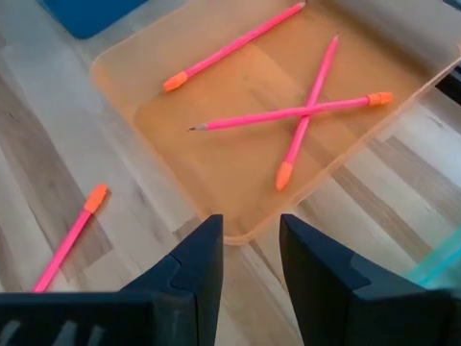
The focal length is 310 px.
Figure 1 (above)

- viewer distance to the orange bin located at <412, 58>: 30 centimeters
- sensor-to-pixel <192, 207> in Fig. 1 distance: 26 centimeters
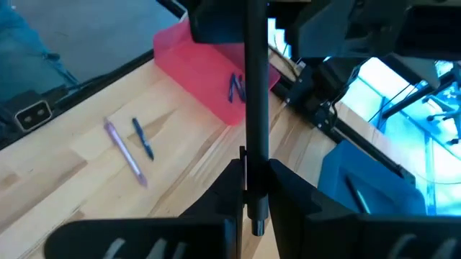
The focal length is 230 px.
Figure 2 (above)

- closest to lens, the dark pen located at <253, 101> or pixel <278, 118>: the dark pen located at <253, 101>
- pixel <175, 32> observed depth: 52 centimeters
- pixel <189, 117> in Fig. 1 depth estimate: 30 centimeters
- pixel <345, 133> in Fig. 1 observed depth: 28 centimeters
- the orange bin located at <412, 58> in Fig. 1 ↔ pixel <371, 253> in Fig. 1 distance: 19 centimeters
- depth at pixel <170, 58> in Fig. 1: 33 centimeters
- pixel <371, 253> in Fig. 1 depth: 24 centimeters
